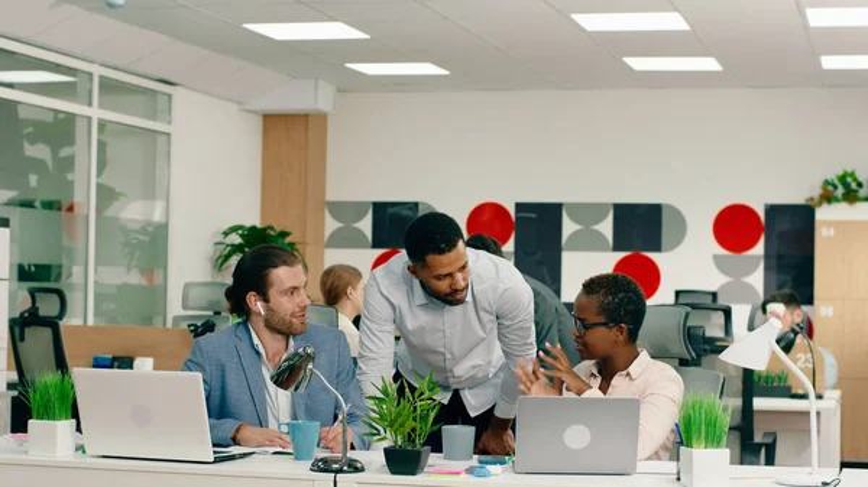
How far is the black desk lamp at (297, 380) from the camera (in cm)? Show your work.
Edge pixels: (293, 350), (348, 472)
True size ≈ 35.0 cm
Size in pixels = √((348 - 293)² + (472 - 350)²) = 134 px
Focal length ≈ 1300 px
Distance = focal length × true size / size in pixels = 1300 × 35.0 / 134 = 339.6 cm
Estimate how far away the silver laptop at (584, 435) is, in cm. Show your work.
Edge pixels: (515, 434), (638, 436)
True size ≈ 30.7 cm
Size in pixels = √((638 - 515)² + (436 - 434)²) = 123 px
Distance = focal length × true size / size in pixels = 1300 × 30.7 / 123 = 324.5 cm
